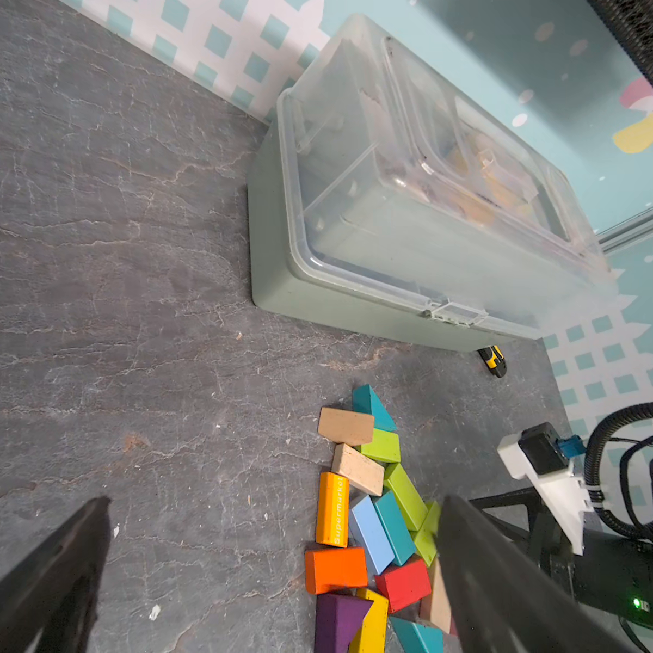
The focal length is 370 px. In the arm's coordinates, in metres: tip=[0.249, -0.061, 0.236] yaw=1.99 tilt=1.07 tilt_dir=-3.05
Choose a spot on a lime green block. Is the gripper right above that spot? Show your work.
Lime green block: pixel (397, 481)
Where the gripper would land: (118, 530)
Gap right in the picture ≈ 0.284 m
Gap up in the picture ≈ 0.044 m
Picture right, in the arm's axes = (cos(yaw), sin(yaw)) = (cos(1.99), sin(1.99)) = (-0.407, 0.913)
Picture up, in the arm's axes = (-sin(yaw), cos(yaw)) = (-0.913, -0.407)
Move = gap right × picture right + gap up × picture up = 0.284 × (-0.407, 0.913) + 0.044 × (-0.913, -0.407) = (-0.156, 0.241) m
New position = tip + move = (0.249, -0.061) + (-0.156, 0.241) = (0.093, 0.180) m
Length of the move = √((-0.156)² + 0.241²) = 0.287 m
Lined up (within 0.02 m)? 0.287 ≥ 0.02, so no
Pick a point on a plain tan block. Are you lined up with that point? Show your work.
Plain tan block: pixel (346, 427)
Where the gripper would land: (118, 530)
Gap right in the picture ≈ 0.211 m
Gap up in the picture ≈ 0.091 m
Picture right, in the arm's axes = (cos(yaw), sin(yaw)) = (cos(1.99), sin(1.99)) = (-0.407, 0.913)
Picture up, in the arm's axes = (-sin(yaw), cos(yaw)) = (-0.913, -0.407)
Move = gap right × picture right + gap up × picture up = 0.211 × (-0.407, 0.913) + 0.091 × (-0.913, -0.407) = (-0.169, 0.156) m
New position = tip + move = (0.249, -0.061) + (-0.169, 0.156) = (0.080, 0.095) m
Length of the move = √((-0.169)² + 0.156²) = 0.230 m
Lined up (within 0.02 m)? 0.230 ≥ 0.02, so no
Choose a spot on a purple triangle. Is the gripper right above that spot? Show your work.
Purple triangle: pixel (343, 610)
Where the gripper would land: (118, 530)
Gap right in the picture ≈ 0.184 m
Gap up in the picture ≈ -0.056 m
Picture right, in the arm's axes = (cos(yaw), sin(yaw)) = (cos(1.99), sin(1.99)) = (-0.407, 0.913)
Picture up, in the arm's axes = (-sin(yaw), cos(yaw)) = (-0.913, -0.407)
Move = gap right × picture right + gap up × picture up = 0.184 × (-0.407, 0.913) + (-0.056) × (-0.913, -0.407) = (-0.024, 0.191) m
New position = tip + move = (0.249, -0.061) + (-0.024, 0.191) = (0.225, 0.130) m
Length of the move = √((-0.024)² + 0.191²) = 0.193 m
Lined up (within 0.02 m)? 0.193 ≥ 0.02, so no
